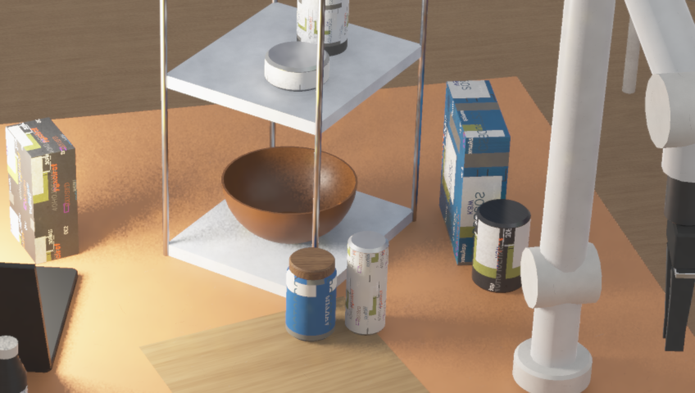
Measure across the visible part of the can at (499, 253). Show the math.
Physical span: about 12.8 cm
Edge pixels: (497, 292), (504, 199)
Apparent span = sqrt((504 - 497)^2 + (292 - 199)^2) = 93 px
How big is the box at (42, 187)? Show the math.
Physical span: about 19.6 cm
Edge pixels: (39, 118), (46, 261)
Apparent span = sqrt((46 - 39)^2 + (261 - 118)^2) = 143 px
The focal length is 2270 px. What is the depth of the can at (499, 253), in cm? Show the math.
Distance from the camera = focal length * physical span / apparent span = 2270 * 12.8 / 93 = 312.4 cm
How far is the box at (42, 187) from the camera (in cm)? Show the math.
Distance from the camera = focal length * physical span / apparent span = 2270 * 19.6 / 143 = 311.1 cm
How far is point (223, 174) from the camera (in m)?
3.150
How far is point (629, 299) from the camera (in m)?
3.085
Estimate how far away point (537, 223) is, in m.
3.248
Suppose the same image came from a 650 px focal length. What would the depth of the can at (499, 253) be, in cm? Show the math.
Distance from the camera = focal length * physical span / apparent span = 650 * 12.8 / 93 = 89.5 cm
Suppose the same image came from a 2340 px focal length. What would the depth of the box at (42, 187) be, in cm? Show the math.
Distance from the camera = focal length * physical span / apparent span = 2340 * 19.6 / 143 = 320.7 cm
